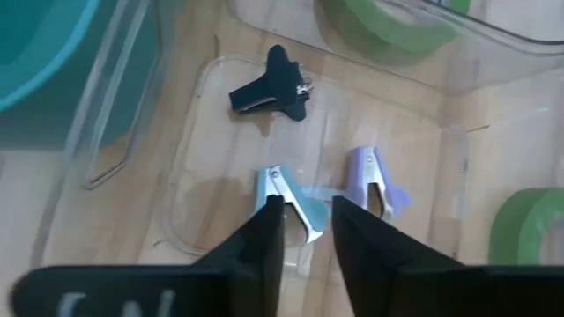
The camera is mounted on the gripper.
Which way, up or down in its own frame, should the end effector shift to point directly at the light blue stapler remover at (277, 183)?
down

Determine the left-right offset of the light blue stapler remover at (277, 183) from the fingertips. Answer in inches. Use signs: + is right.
-0.6

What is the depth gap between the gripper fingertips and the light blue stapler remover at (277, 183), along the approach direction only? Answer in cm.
7.3

